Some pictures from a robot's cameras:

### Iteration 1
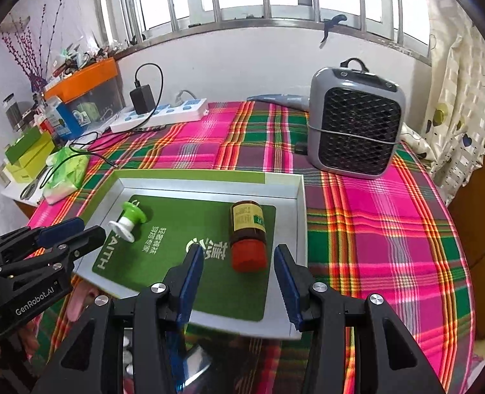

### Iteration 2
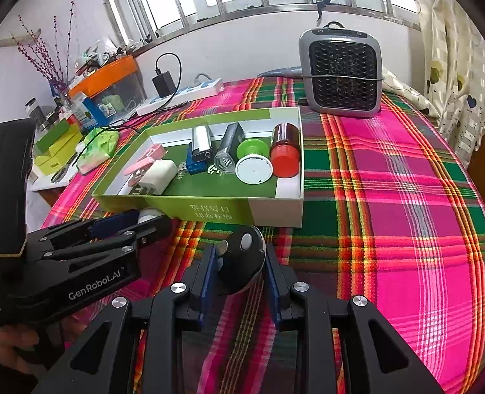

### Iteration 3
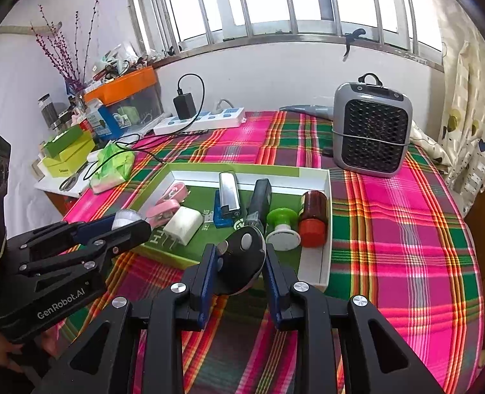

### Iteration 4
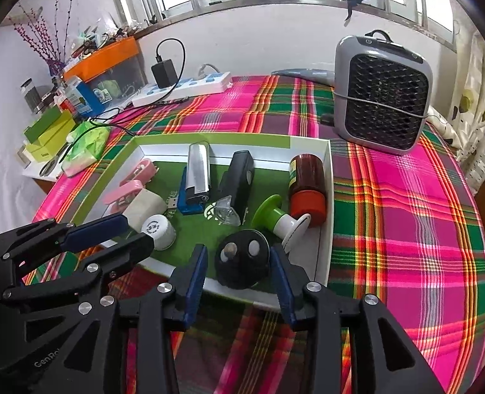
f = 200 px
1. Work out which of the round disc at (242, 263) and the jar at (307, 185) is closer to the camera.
the round disc
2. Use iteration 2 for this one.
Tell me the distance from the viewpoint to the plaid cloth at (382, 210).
roughly 14 cm
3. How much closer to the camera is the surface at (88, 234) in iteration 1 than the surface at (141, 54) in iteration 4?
38 cm
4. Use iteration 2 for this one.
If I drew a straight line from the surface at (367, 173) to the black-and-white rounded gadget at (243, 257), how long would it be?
roughly 15 cm
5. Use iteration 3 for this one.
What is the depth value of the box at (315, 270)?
roughly 17 cm
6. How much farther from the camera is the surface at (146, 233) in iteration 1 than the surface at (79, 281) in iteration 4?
13 cm
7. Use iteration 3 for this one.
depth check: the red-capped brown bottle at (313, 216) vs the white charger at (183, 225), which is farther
the white charger
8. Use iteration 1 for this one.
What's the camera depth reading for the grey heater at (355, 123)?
roughly 17 cm
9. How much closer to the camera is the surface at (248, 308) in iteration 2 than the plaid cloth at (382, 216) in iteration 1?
7 cm
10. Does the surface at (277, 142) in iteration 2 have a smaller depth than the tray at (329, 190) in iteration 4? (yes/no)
no
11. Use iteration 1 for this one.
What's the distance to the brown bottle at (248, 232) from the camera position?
roughly 15 cm
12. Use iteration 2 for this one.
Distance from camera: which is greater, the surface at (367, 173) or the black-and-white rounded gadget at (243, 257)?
the surface at (367, 173)
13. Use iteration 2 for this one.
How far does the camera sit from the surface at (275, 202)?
roughly 13 cm
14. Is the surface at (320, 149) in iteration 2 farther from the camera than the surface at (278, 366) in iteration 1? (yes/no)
yes
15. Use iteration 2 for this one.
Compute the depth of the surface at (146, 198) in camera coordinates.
roughly 16 cm
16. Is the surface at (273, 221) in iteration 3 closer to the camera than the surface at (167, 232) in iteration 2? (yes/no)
no
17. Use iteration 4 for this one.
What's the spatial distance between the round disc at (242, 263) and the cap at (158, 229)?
roughly 8 cm
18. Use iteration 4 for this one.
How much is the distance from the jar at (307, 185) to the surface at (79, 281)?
roughly 16 cm
